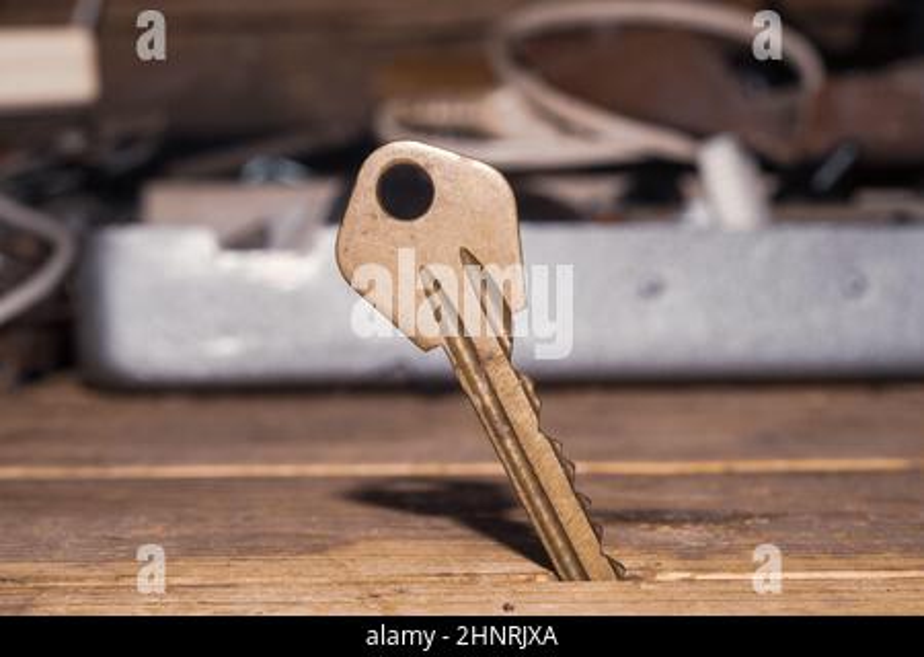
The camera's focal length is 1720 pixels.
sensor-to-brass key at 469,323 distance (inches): 7.7
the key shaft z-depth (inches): 7.6
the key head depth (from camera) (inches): 7.6
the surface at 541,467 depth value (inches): 7.6
